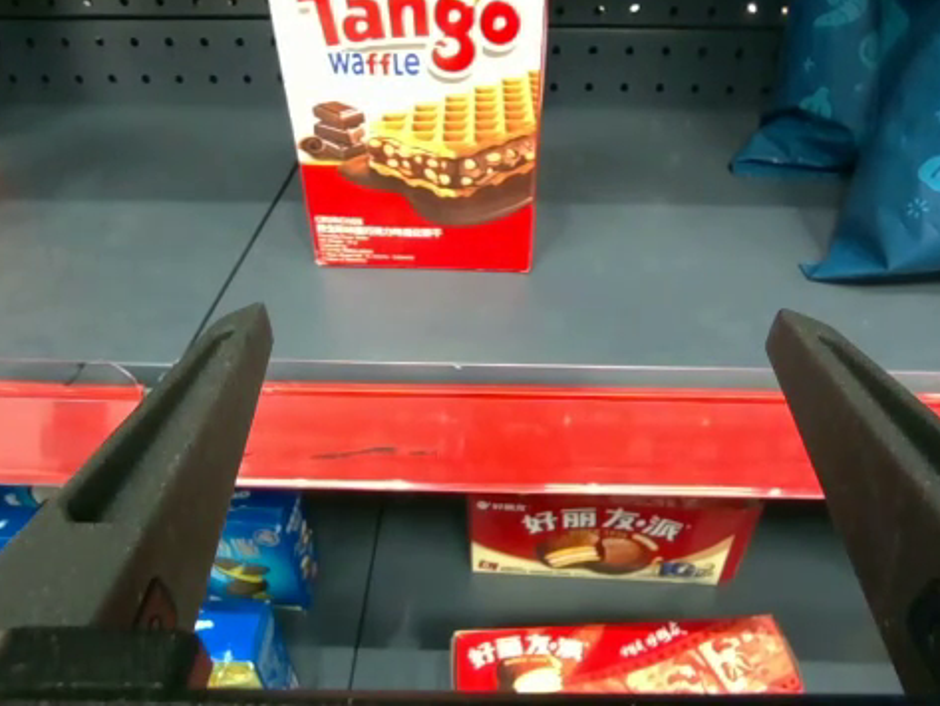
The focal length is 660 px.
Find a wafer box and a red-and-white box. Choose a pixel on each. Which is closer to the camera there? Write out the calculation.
Wafer box: pixel (563, 535), depth ≈ 59.7 cm
Red-and-white box: pixel (412, 62), depth ≈ 23.0 cm
Compare the depths: 23.0 < 59.7
Closer to the camera: red-and-white box
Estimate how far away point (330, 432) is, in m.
0.241
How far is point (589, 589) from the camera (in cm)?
61.7
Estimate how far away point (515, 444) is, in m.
0.242
